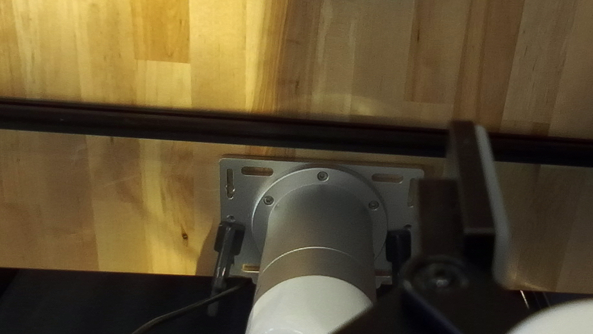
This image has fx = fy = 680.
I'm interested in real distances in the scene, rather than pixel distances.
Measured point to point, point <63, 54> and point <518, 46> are 15.0 inches apart.
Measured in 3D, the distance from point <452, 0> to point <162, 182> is 11.9 inches.
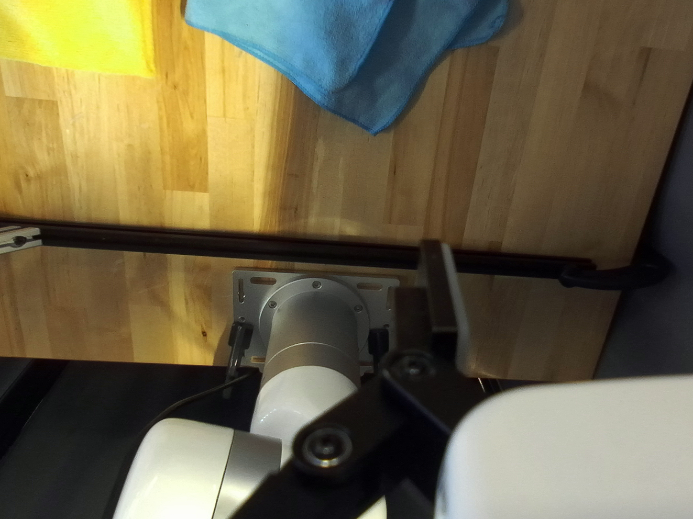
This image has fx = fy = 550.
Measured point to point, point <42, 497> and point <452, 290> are 35.7 inches apart.
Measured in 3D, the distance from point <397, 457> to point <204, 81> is 19.7 inches.
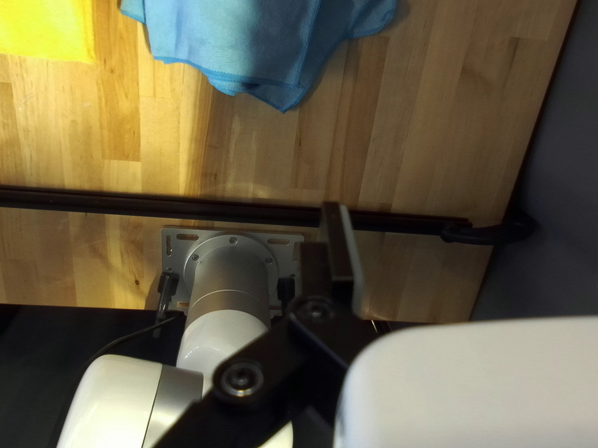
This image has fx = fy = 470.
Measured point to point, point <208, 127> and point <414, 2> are 10.6 inches apart.
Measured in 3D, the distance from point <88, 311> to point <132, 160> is 25.2 inches.
